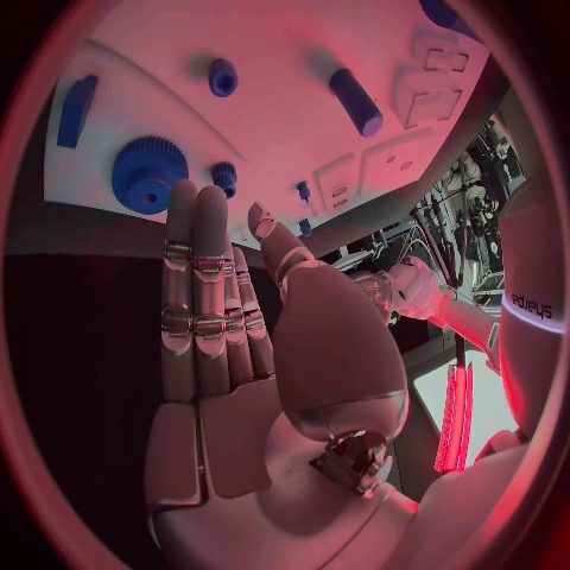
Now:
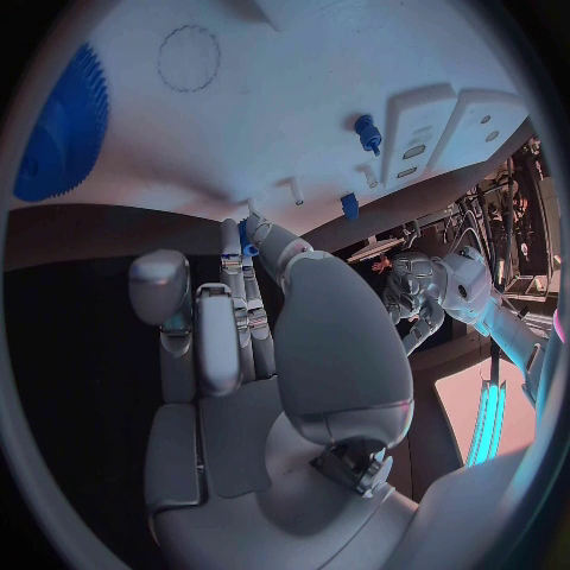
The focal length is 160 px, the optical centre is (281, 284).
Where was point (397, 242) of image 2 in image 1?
[367, 254]
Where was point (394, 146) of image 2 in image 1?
[323, 192]
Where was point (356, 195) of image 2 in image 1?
[309, 220]
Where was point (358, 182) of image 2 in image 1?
[307, 212]
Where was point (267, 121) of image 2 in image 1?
[251, 192]
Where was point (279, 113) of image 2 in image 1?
[256, 189]
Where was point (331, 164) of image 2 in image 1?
[287, 206]
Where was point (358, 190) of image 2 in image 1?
[309, 217]
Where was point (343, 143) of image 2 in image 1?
[292, 195]
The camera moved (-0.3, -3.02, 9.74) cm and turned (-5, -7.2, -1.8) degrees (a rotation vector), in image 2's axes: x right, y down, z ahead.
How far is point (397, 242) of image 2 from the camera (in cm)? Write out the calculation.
Match in image 1: (367, 254)
Lens distortion: too large to triangulate
Depth ≈ 120.8 cm
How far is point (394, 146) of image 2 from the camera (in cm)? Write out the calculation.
Match in image 1: (323, 192)
Lens distortion: too large to triangulate
Depth ≈ 9.2 cm
